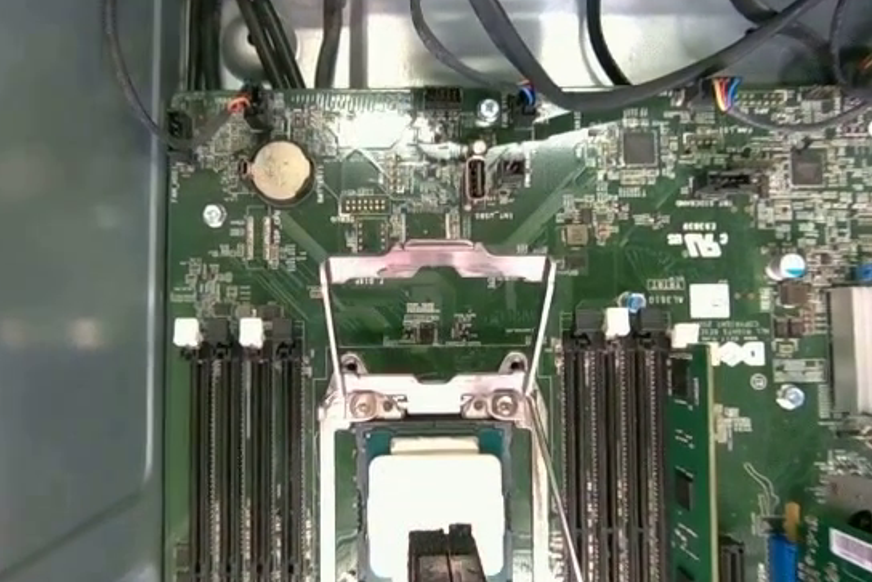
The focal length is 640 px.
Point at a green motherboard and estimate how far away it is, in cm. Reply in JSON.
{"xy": [640, 262], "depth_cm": 21.6}
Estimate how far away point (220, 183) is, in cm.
21.8
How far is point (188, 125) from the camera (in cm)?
21.5
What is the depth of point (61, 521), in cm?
15.5
